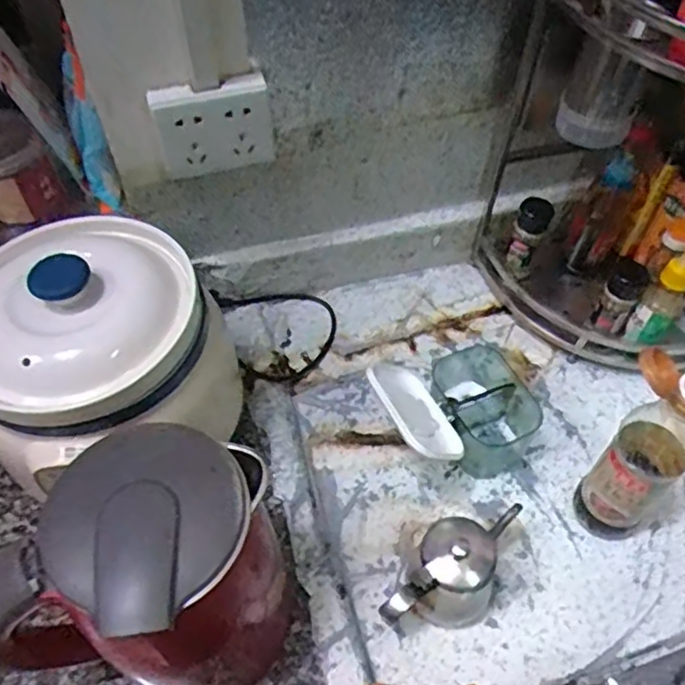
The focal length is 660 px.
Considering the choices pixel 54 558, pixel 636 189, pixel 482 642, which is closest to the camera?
pixel 54 558

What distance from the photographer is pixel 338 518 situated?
661mm

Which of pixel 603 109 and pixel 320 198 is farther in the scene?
pixel 320 198

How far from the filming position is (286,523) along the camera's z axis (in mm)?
651

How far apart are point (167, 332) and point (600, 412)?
48.6cm

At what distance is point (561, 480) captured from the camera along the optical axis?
2.283ft

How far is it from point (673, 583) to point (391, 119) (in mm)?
535

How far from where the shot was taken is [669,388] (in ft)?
1.61

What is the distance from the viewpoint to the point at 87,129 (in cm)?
63.8

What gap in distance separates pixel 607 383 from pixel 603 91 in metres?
0.33

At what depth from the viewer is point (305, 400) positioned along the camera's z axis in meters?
0.75

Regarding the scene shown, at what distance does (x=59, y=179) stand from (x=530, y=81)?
0.50m

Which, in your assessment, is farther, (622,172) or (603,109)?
(622,172)

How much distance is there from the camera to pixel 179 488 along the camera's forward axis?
1.418 ft

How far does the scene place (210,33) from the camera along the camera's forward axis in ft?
1.83

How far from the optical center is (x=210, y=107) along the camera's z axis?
0.59m

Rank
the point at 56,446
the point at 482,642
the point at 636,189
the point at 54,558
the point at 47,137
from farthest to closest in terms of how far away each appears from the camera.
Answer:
1. the point at 636,189
2. the point at 47,137
3. the point at 482,642
4. the point at 56,446
5. the point at 54,558

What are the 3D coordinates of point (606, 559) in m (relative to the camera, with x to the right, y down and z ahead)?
(0.257, 0.212, 0.643)

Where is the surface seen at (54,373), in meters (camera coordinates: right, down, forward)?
(-0.226, 0.024, 0.517)

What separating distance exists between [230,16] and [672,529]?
63.8 centimetres

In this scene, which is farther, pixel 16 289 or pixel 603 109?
pixel 603 109

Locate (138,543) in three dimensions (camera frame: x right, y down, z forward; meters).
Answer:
(-0.128, 0.126, 0.414)
